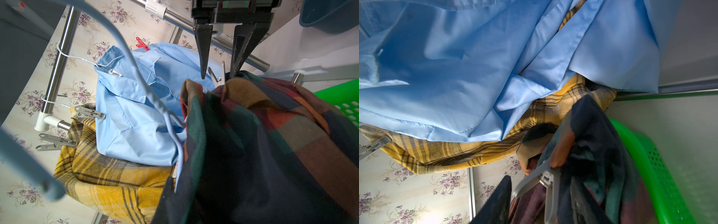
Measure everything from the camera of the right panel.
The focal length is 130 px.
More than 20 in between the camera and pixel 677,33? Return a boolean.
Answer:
false
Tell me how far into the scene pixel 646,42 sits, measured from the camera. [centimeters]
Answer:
Around 15.0 cm.
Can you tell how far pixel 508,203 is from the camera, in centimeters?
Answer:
Roughly 8.6 cm.
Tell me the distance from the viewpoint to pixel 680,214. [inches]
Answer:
Roughly 5.9 in.
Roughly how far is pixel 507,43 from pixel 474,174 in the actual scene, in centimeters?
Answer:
Just about 81.3 cm.
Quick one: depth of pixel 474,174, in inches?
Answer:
30.2 in or so.
